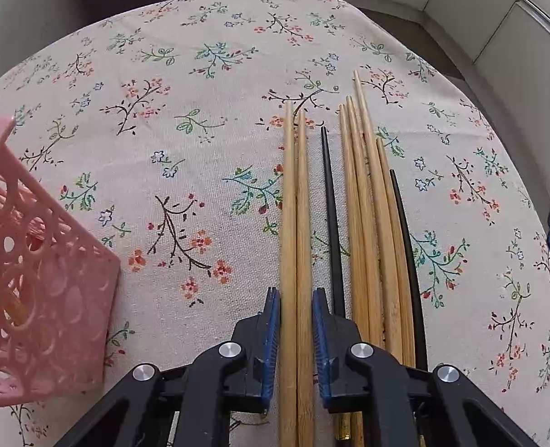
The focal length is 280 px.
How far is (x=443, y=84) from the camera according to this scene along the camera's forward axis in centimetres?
22.5

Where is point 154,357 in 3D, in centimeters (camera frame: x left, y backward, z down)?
(5.8, -11.3, 6.2)

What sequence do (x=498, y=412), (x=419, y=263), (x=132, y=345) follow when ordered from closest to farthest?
(x=498, y=412) → (x=132, y=345) → (x=419, y=263)

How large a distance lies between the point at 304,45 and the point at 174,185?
0.169m

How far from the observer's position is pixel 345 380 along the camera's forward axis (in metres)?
0.068

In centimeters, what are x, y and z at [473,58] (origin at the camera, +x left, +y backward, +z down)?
(-62.5, -61.9, -54.6)

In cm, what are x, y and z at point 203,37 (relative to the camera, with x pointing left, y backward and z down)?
(6.6, -20.1, -16.1)

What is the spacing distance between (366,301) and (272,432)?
79 millimetres

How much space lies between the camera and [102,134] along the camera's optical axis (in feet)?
0.524

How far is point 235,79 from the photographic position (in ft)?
0.614

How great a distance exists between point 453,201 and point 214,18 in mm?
261

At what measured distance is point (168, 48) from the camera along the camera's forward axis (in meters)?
0.194

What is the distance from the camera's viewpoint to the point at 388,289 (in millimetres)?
130

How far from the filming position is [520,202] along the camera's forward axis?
174 millimetres

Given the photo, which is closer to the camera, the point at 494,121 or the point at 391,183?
the point at 391,183

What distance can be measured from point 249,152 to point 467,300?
16.0cm

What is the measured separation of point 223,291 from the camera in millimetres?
130

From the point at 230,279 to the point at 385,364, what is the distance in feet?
0.275

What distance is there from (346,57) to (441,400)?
257 mm

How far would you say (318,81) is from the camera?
0.197 metres

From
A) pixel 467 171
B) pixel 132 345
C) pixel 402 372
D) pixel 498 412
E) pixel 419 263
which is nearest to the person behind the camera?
pixel 498 412

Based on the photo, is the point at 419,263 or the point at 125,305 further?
the point at 419,263

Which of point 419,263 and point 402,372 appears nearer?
point 402,372
